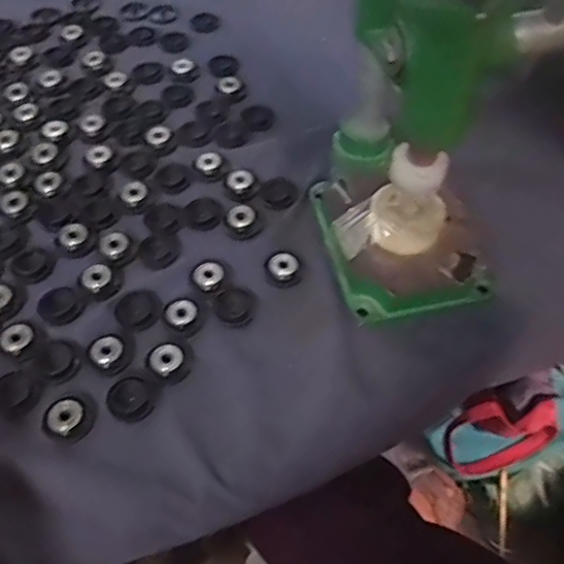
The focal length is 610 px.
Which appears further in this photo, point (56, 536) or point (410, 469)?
point (410, 469)

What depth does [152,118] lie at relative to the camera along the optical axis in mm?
589

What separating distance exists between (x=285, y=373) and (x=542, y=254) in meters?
0.267

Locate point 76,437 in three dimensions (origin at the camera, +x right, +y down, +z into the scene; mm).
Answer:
(-138, 104, 409)

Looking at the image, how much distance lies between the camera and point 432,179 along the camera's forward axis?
0.421 metres

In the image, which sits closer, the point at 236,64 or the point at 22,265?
the point at 22,265

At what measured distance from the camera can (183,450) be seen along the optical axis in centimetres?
40.7

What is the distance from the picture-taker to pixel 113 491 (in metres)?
0.392

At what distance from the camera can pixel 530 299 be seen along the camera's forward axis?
0.555 m

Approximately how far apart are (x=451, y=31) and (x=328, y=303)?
22.0 cm

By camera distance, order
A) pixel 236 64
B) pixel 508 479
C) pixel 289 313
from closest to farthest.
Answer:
pixel 289 313 < pixel 236 64 < pixel 508 479

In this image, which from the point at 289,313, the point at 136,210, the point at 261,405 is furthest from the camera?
the point at 136,210

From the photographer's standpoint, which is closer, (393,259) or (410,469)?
(393,259)

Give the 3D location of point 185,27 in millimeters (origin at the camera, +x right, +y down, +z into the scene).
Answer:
(-110, -291, 684)

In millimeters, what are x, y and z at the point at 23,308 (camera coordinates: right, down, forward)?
(-196, 20, 461)

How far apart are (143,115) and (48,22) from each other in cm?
21.3

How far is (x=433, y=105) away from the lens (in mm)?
376

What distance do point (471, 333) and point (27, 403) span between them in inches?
14.80

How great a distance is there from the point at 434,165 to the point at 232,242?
0.179 m

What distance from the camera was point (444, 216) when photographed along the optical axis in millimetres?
464

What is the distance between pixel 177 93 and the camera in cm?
60.5

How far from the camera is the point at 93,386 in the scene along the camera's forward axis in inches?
16.90

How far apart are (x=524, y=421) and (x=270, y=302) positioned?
1.369 feet
